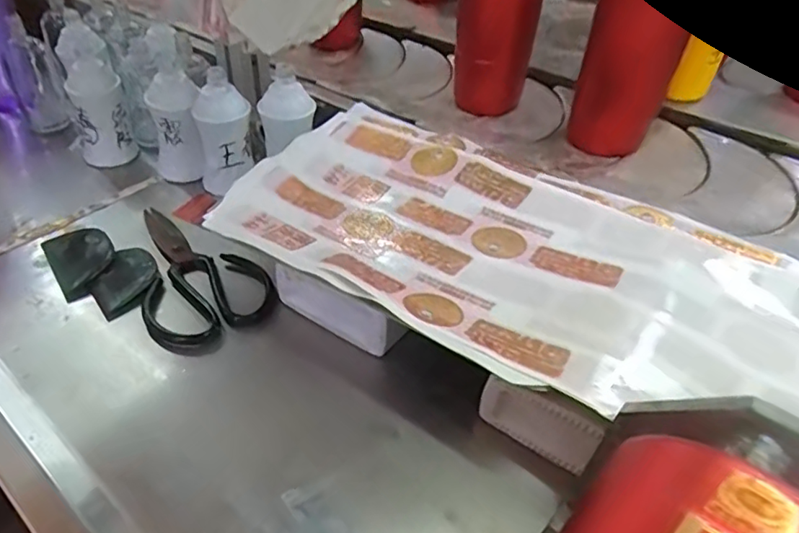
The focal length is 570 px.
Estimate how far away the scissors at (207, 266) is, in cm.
50.1
